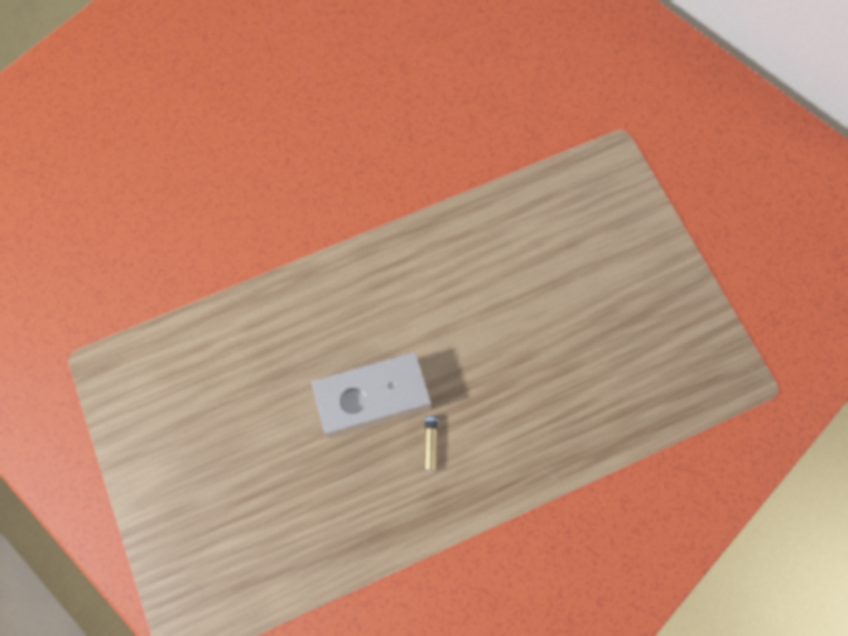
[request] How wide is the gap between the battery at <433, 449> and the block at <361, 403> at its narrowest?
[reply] 0.6 centimeters
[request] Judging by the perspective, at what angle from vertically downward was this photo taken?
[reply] 17 degrees
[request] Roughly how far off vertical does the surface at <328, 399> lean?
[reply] 90 degrees
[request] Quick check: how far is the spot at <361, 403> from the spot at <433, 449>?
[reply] 7.0 centimeters
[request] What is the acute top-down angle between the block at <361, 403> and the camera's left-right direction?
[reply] 16 degrees
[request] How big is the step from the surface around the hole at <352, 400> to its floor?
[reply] 1.4 centimeters
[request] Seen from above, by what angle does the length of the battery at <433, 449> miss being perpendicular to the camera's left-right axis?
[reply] 4 degrees
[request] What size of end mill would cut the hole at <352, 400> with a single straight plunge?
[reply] 2.2 centimeters
